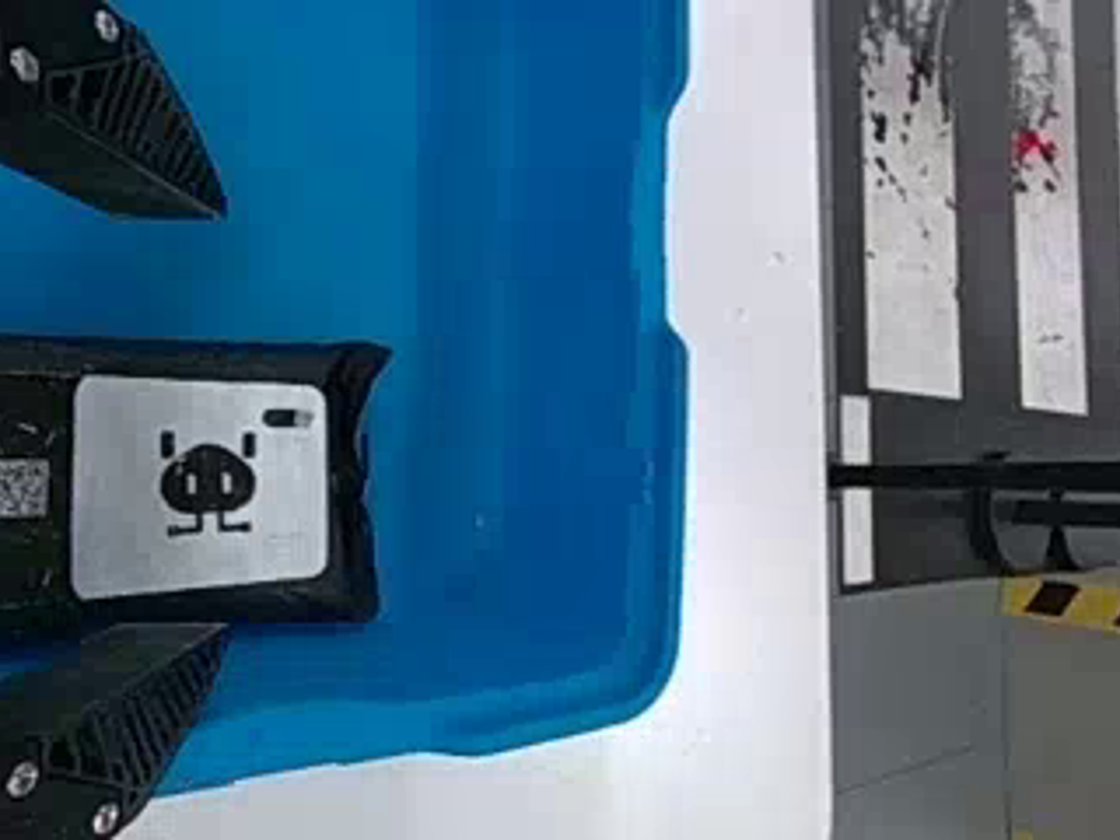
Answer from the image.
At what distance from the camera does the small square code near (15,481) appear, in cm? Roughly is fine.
~18 cm
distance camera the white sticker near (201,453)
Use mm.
~208 mm
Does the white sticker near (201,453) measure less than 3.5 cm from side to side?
nope
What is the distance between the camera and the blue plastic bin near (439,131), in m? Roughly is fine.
~0.28 m
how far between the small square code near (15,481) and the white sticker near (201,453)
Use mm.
~44 mm
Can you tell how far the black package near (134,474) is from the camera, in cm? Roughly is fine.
~20 cm
